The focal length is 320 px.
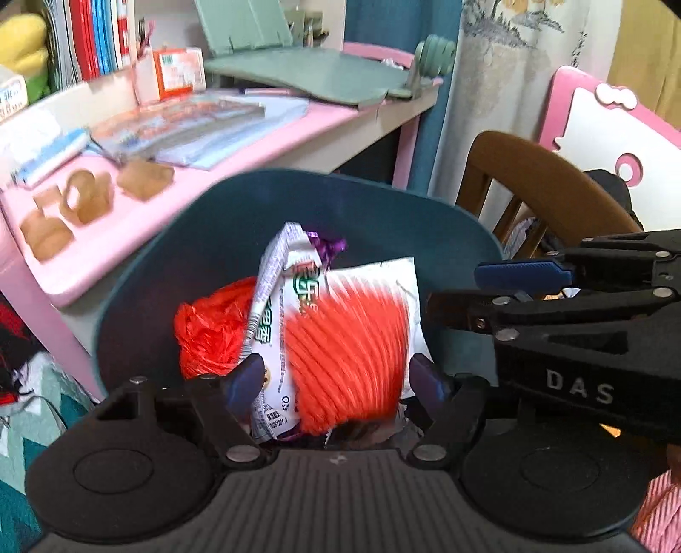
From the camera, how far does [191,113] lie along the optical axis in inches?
12.44

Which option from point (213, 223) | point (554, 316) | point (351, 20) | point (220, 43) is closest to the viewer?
point (554, 316)

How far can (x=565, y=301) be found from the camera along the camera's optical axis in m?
0.083

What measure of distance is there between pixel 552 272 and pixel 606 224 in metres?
0.177

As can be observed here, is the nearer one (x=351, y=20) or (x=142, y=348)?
(x=142, y=348)

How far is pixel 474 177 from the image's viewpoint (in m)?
0.397

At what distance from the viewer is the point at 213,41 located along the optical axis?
51.5 centimetres

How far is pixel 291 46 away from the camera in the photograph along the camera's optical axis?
69.9cm

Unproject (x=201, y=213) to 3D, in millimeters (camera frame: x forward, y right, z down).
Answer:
(212, -98, -50)

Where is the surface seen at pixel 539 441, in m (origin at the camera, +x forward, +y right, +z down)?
(0.055, 0.046, 0.036)

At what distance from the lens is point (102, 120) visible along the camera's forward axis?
1.193ft

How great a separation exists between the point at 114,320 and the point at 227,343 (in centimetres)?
8.1

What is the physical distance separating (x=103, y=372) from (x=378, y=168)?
1240 millimetres

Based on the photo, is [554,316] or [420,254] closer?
[554,316]

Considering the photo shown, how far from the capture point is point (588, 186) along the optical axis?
23.3 centimetres

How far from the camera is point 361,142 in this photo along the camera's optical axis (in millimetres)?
510

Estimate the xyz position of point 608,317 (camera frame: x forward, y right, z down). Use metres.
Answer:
(0.068, 0.080, 0.010)

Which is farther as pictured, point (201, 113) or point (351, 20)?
point (351, 20)

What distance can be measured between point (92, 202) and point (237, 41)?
2.085ft

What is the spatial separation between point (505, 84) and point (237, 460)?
44.29 inches

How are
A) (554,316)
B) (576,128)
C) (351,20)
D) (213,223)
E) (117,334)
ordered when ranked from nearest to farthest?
(554,316), (117,334), (213,223), (576,128), (351,20)

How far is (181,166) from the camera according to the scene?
24.7 centimetres

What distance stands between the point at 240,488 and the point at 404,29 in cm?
116.0
